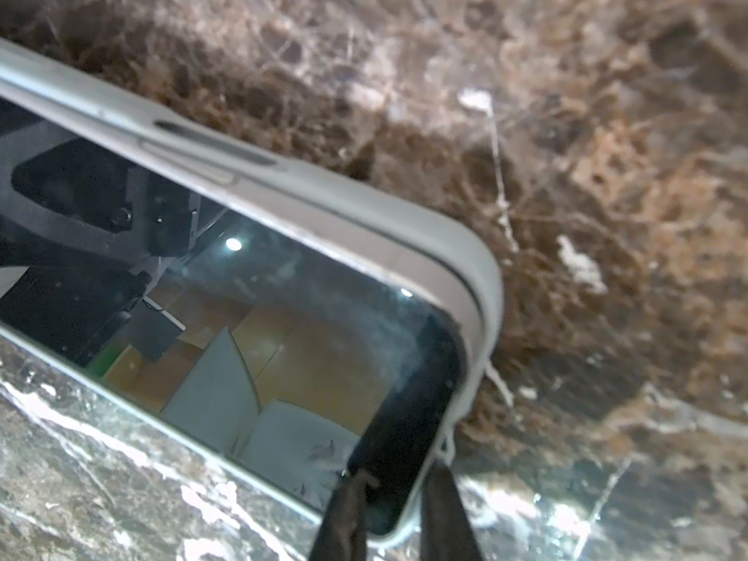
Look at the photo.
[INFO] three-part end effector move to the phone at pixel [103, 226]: 57 mm left, then 44 mm up, then 24 mm forward
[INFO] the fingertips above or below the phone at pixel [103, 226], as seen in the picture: below
